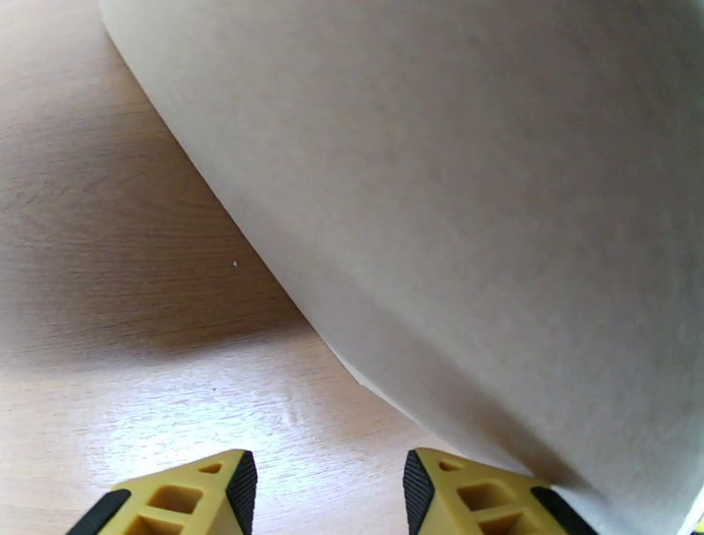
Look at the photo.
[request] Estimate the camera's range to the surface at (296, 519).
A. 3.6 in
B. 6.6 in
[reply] B.
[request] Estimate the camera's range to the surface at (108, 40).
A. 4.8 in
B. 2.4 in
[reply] A.
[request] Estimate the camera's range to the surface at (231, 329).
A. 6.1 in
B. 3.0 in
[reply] A.
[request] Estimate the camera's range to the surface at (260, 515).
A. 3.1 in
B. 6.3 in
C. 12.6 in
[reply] B.
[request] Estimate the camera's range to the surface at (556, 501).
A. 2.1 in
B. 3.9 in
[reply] A.
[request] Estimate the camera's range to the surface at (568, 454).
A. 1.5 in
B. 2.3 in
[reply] B.
